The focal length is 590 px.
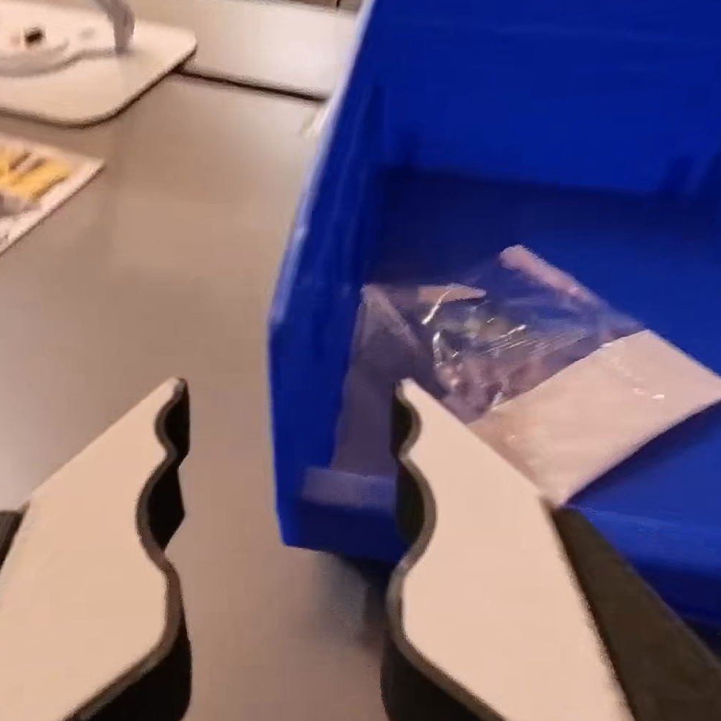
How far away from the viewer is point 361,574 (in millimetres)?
197

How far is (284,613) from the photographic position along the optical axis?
0.603 feet

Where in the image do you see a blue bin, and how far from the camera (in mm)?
[583,107], 356 mm

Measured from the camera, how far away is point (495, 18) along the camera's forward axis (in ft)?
1.101

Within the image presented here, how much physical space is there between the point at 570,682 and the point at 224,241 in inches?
11.65

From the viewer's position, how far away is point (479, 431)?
243 mm

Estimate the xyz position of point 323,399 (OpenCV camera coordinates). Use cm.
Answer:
(-1.4, 1.5, 20.4)

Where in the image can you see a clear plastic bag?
(545, 371)

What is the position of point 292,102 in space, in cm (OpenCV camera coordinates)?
(-5.3, -18.0, 44.8)

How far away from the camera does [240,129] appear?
41.5cm

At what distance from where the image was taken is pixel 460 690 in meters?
0.064

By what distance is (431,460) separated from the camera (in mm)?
105

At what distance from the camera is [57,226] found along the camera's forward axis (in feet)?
1.061
